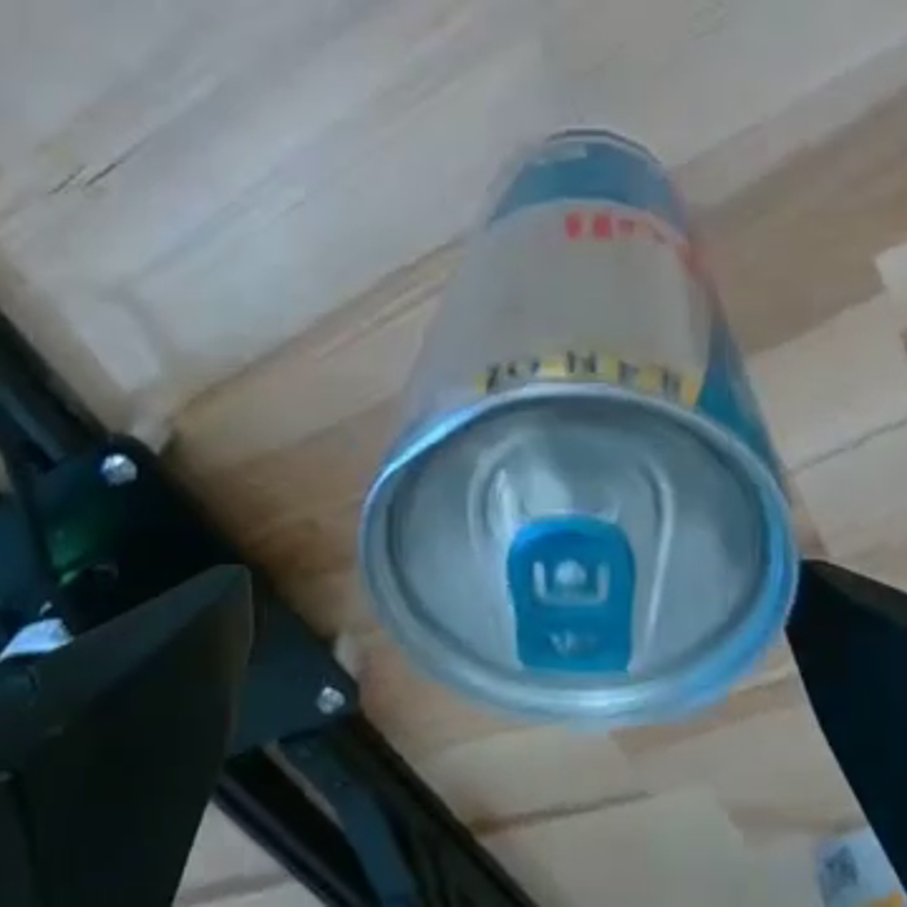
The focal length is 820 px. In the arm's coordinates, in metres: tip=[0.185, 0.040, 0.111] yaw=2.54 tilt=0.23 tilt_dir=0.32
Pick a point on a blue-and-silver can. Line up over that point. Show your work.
Blue-and-silver can: pixel (588, 454)
Where the gripper would land: (527, 603)
Offset right in the image ≈ 0.006 m
Offset up in the image ≈ 0.025 m
Image right, in the arm's axes = (cos(yaw), sin(yaw)) = (cos(2.54), sin(2.54)) = (-0.824, 0.566)
Image up, in the arm's axes = (-sin(yaw), cos(yaw)) = (-0.566, -0.824)
Move = offset right * image right + offset up * image up = 0.006 * (-0.824, 0.566) + 0.025 * (-0.566, -0.824) = (-0.019, -0.017) m
Goal = tip + move = (0.185, 0.040) + (-0.019, -0.017) = (0.166, 0.023) m
Length of the move = sqrt((-0.019)^2 + (-0.017)^2) = 0.025 m
Lined up before the move (within 0.02 m)? 0.025 >= 0.02, so no
